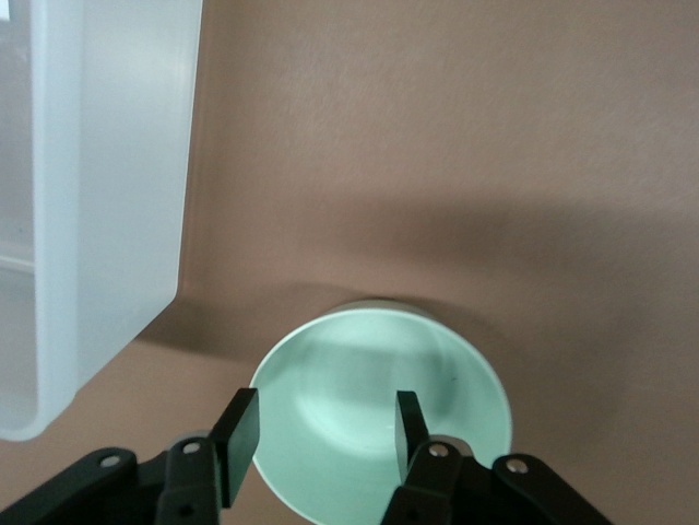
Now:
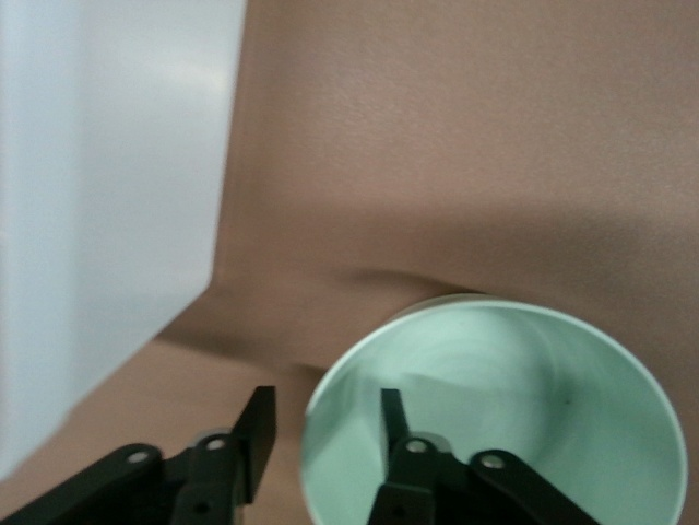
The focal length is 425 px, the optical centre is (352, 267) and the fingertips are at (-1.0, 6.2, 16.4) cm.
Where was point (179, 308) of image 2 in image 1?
[153, 316]
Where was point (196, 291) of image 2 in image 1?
[166, 301]
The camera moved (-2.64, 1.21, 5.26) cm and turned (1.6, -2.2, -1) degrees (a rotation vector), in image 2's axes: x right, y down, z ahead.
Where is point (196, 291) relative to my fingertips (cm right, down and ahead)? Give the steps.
Same point in image 1: (166, 301)
Lens distortion: small
Without the rotation = (166, 301) rotated by (-1.6, 2.2, 1) degrees = (184, 309)
Disparity in y = 309 - 291 = 18 px
Pixels from centre = 309 - 267 = 42 px
Depth = (focal length * move down - pixels from centre * move ahead) / disparity = (425 * 1.21 - 42 * 5.26) / 18 = (514.25 - 220.92) / 18 = 293.33 / 18 = 16.3 cm
Right of the camera = (x - centre x) * depth / focal length = (196 - 352) * 16.3 / 425 = -6.0 cm
Down from the camera = (y - centre y) * depth / focal length = (291 - 267) * 16.3 / 425 = 0.9 cm
From the fingertips = (right, down, depth) - fingertips = (-6.0, 0.9, 16.3) - (-1.0, 6.2, 16.4) = (-5.0, -5.3, -0.1) cm
Between the fingers? no
